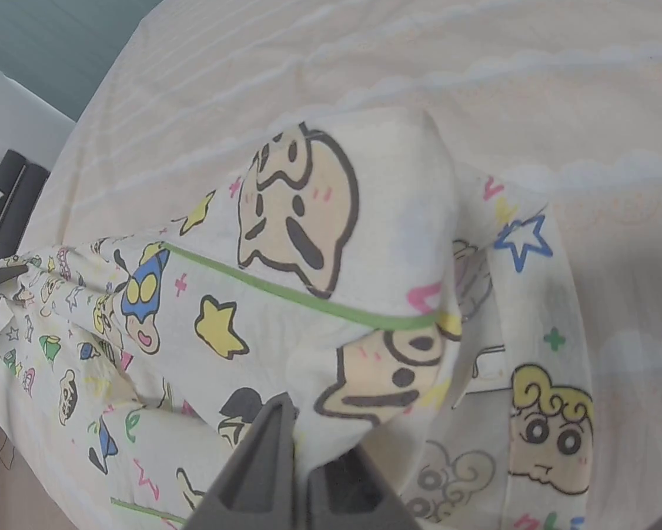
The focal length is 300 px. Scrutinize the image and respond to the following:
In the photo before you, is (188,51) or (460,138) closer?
(460,138)

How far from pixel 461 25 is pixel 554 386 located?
0.219 meters

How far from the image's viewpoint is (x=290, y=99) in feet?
0.696

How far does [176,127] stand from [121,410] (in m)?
0.279

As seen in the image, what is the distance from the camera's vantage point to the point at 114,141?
377 millimetres

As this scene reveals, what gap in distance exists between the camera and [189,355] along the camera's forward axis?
107mm

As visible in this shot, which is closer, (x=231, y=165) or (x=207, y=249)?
(x=207, y=249)

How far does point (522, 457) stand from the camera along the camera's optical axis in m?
0.093

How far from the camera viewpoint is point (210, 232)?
10.0 cm

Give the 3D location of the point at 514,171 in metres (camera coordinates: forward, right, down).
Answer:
(0.127, 0.086, -0.041)

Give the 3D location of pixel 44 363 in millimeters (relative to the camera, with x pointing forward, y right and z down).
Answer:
(227, -291, 111)

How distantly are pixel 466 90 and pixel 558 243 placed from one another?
98mm

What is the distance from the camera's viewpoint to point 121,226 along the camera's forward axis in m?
0.265

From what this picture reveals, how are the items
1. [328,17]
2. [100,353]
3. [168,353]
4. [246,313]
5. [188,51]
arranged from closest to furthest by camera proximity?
1. [246,313]
2. [168,353]
3. [100,353]
4. [328,17]
5. [188,51]

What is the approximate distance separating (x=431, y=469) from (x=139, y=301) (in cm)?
14.1

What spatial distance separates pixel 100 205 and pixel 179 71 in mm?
228

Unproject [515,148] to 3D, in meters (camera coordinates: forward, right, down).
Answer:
(0.130, 0.090, -0.053)

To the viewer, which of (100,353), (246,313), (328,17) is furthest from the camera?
(328,17)

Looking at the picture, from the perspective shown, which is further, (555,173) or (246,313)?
(555,173)

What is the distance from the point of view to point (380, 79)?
18.0 cm

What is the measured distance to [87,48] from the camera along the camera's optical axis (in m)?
1.190

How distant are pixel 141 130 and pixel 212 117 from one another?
0.163 m

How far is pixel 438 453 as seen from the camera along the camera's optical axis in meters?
0.105
